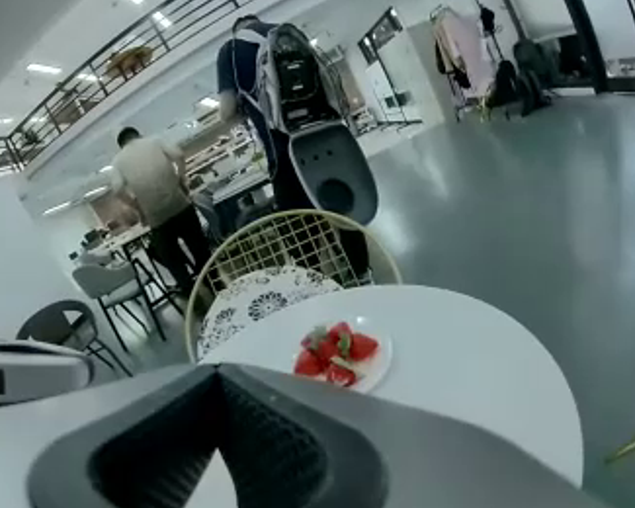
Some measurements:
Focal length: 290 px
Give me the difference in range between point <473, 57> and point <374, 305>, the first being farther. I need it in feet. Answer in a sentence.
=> Point <473, 57> is more remote from the camera than point <374, 305> by 8.9 ft.
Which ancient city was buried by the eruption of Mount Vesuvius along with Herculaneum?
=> Pompeii
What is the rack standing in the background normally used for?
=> It is normally used for hanging up coats and other clothes.
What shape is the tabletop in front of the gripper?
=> The tabletop is round.
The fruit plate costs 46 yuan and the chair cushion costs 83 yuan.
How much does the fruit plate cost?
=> The fruit plate costs 46 yuan.
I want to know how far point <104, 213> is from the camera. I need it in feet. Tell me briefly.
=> The camera's distance to point <104, 213> comes out to 15.5 ft.
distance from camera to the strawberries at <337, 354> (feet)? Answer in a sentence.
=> In this image, the depth of the strawberries at <337, 354> is roughly 1.2 ft.
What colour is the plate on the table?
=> White
